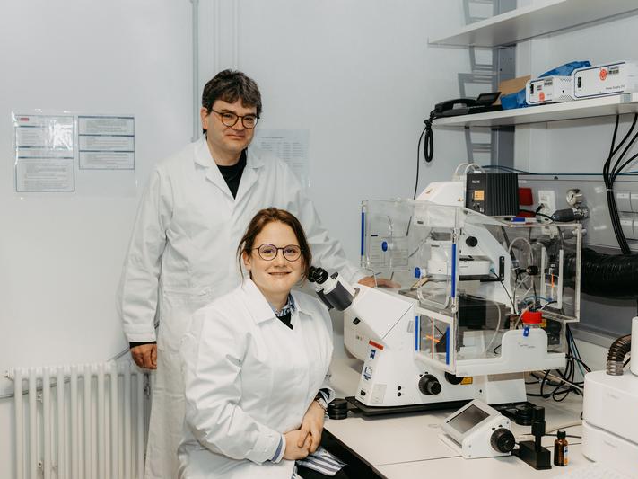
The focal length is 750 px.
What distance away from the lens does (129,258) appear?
2534 millimetres

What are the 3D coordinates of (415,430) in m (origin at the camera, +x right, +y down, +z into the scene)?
(0.28, 0.55, 2.14)

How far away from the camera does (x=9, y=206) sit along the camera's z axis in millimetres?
2730

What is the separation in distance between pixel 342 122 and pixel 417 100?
0.36m

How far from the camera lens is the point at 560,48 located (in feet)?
9.78

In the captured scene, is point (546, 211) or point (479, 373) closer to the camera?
point (479, 373)

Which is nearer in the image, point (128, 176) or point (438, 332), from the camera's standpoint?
point (438, 332)

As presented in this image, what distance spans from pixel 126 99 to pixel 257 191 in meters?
0.66

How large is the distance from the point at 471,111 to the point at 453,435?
1.42 m

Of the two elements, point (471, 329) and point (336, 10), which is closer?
point (471, 329)

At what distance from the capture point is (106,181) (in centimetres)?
284

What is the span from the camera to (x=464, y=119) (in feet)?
9.74

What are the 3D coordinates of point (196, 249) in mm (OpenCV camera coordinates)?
(-410, 33, 2515)

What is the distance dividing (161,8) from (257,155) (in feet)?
2.33

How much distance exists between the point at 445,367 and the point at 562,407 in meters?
0.52

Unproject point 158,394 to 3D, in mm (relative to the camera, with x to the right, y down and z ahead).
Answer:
(-549, 530, 2562)

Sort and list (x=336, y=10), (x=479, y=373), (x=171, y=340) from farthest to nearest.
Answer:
1. (x=336, y=10)
2. (x=171, y=340)
3. (x=479, y=373)

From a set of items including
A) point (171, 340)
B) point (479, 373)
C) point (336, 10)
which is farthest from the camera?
point (336, 10)

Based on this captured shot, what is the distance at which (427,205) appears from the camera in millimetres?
2261

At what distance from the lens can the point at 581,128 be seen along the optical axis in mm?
2839

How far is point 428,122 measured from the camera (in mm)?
3178

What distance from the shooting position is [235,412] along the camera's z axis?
1846mm

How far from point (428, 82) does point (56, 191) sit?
1594 millimetres
